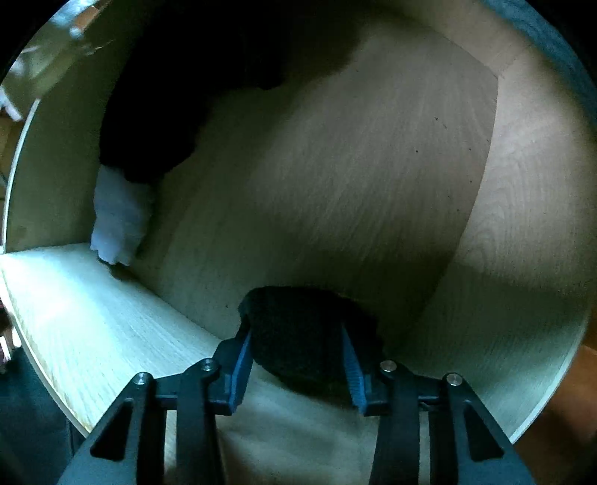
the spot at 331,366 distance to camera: 10.5 centimetres
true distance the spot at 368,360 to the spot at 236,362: 5.0 centimetres
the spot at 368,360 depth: 7.8 centimetres
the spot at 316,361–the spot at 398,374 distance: 4.6 centimetres
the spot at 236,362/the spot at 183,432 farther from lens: the spot at 236,362
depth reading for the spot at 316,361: 10.6 centimetres
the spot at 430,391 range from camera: 6.1 centimetres
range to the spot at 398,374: 6.8 centimetres
